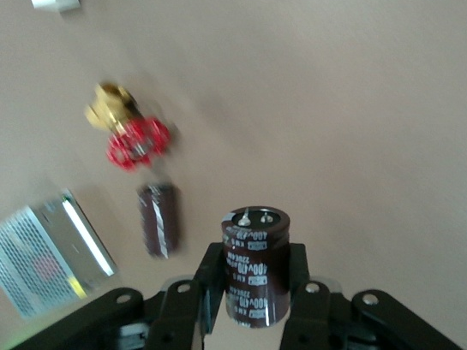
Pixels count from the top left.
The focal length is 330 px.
Q1. What is the longest measurement of the dark brown electrolytic capacitor, in metres? No need to be exact.
A1. 0.05

Q2. The dark brown electrolytic capacitor width, in metres? No need to be exact.
A2. 0.03

Q3. Can you tell me which is farther away, the red handwheel or the dark brown electrolytic capacitor?
A3. red handwheel

Q4. How far apart, point to point, are the red handwheel seen at [128, 133] and the dark brown electrolytic capacitor seen at [258, 251], in metres? No need to be exact.
A4. 0.17

